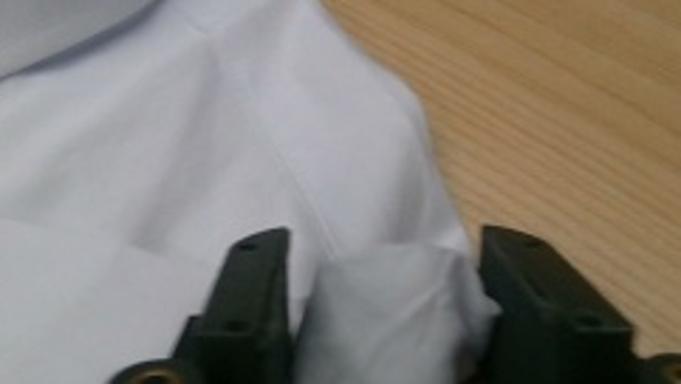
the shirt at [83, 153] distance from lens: 13 cm
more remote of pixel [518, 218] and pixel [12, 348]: pixel [518, 218]
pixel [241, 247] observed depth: 9 cm
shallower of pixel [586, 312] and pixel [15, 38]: pixel [586, 312]
